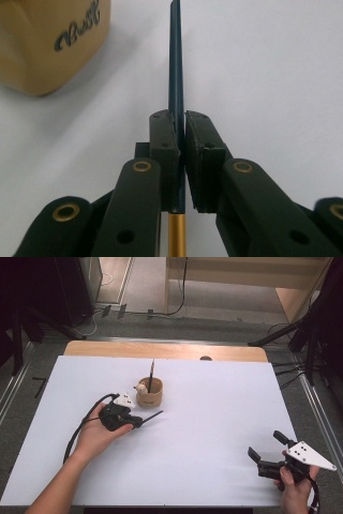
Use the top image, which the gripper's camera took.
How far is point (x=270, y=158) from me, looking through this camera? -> 13.7 centimetres
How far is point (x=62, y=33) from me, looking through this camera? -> 9.9 centimetres
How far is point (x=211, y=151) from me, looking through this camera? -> 7.8 centimetres
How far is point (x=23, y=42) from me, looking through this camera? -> 9.0 centimetres
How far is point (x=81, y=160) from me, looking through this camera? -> 11.8 centimetres
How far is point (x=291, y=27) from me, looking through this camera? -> 17.6 centimetres
